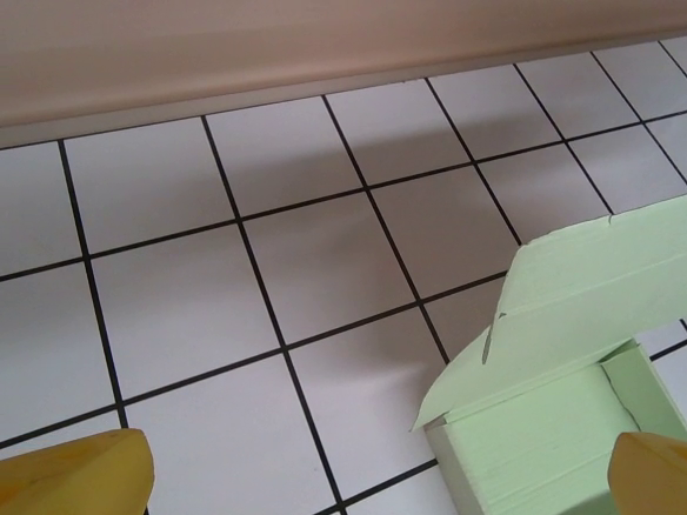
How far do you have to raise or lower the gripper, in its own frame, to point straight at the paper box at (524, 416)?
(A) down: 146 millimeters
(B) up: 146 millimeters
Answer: A
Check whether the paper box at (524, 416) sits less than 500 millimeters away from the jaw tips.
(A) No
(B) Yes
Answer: B
